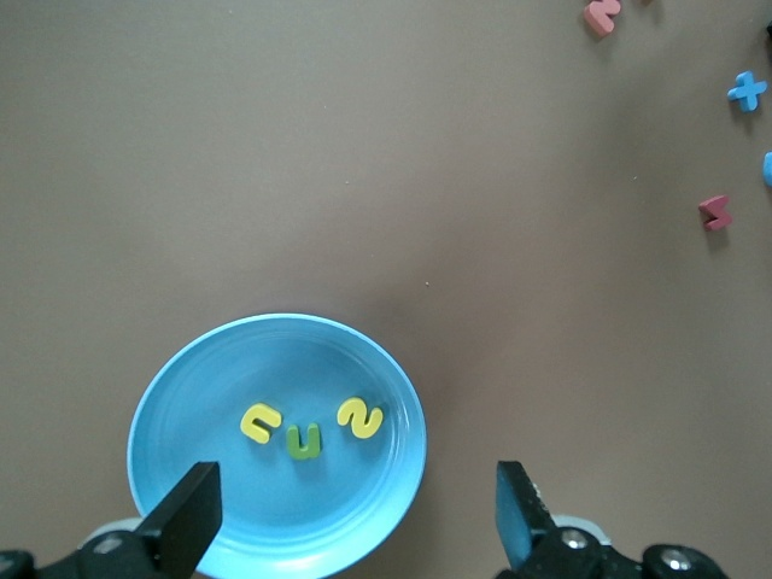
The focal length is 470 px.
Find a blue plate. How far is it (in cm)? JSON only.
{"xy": [306, 518], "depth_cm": 34.4}
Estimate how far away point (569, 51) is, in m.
0.345
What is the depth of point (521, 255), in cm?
35.8
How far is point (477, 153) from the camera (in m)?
0.341
